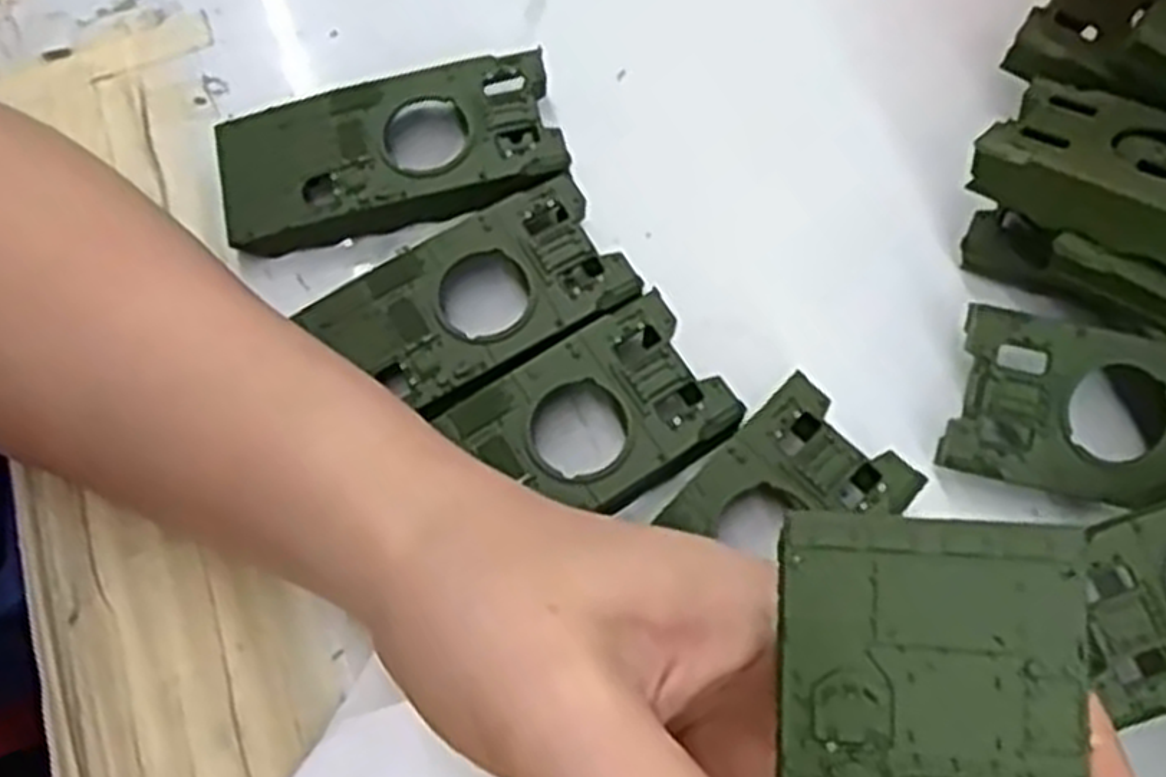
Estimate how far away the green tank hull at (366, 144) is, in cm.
34.6
